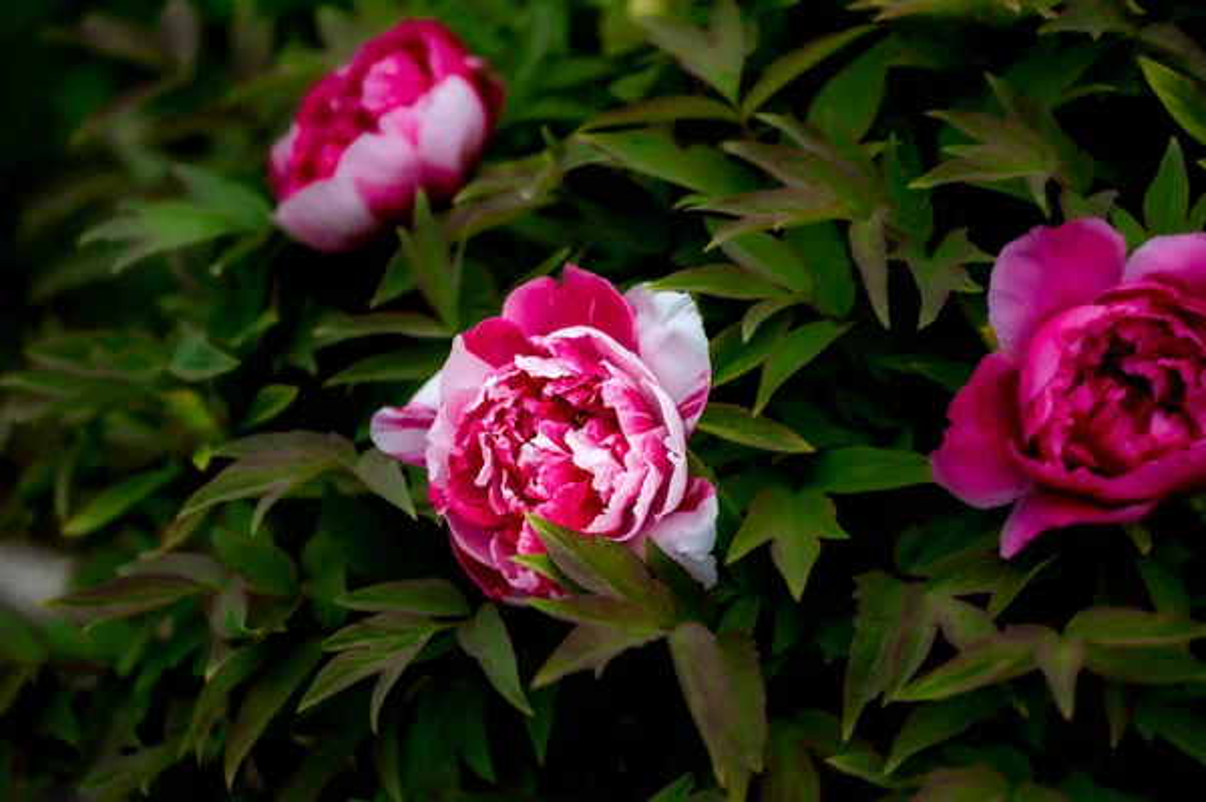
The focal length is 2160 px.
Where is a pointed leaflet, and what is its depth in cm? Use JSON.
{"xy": [885, 640], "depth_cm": 94.2}
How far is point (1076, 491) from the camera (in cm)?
92.4
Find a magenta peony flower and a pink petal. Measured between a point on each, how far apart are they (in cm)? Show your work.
Magenta peony flower: pixel (565, 431), depth ≈ 97.1 cm
Pink petal: pixel (1058, 517), depth ≈ 92.0 cm
Offset in the image plane ≈ 21.4 cm
Depth offset = 97.1 - 92.0 = 5.1 cm
Distance = sqrt(offset in the image plane^2 + depth offset^2) = sqrt(21.4^2 + 5.1^2) = 22.0 cm
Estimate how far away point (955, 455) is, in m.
0.942
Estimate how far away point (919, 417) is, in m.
1.039
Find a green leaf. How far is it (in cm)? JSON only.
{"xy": [270, 469], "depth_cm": 104.9}
